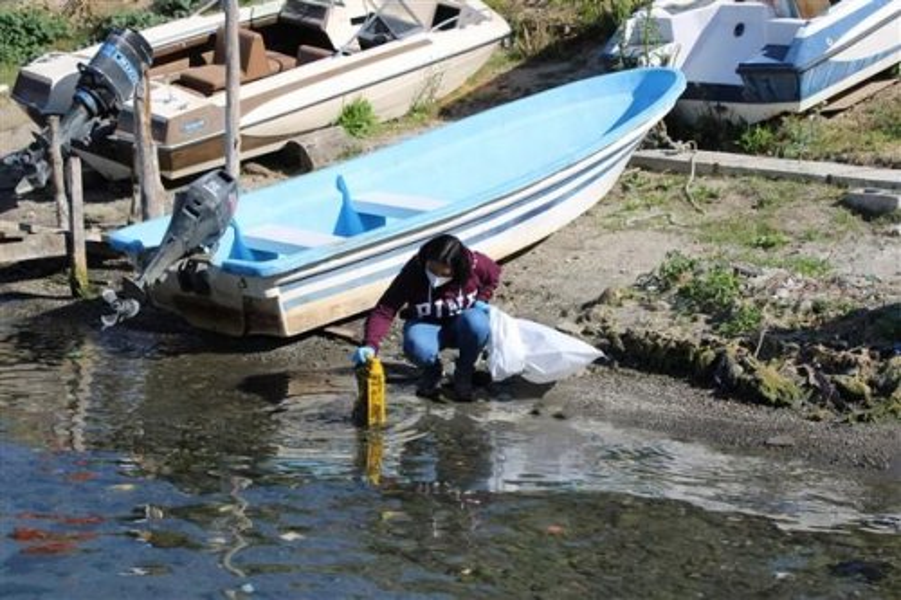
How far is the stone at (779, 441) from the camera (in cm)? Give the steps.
Opposite edges: (764, 441), (794, 441)
True span: about 16.8 cm
Span in the image = 794 - 764 = 30 px
Focal length: about 1760 px
Depth = focal length * true span / span in the image = 1760 * 16.8 / 30 = 985.6 cm
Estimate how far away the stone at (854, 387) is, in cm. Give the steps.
Opposite edges: (831, 378), (872, 392)
True span: about 24.2 cm
Span in the image = sqrt((872 - 831)^2 + (392 - 378)^2) = 43 px
Depth = focal length * true span / span in the image = 1760 * 24.2 / 43 = 990.5 cm
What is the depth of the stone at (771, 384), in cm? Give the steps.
Opposite edges: (745, 359), (800, 403)
True span: about 39.9 cm
Span in the image = sqrt((800 - 745)^2 + (403 - 359)^2) = 70 px
Depth = focal length * true span / span in the image = 1760 * 39.9 / 70 = 1003.2 cm
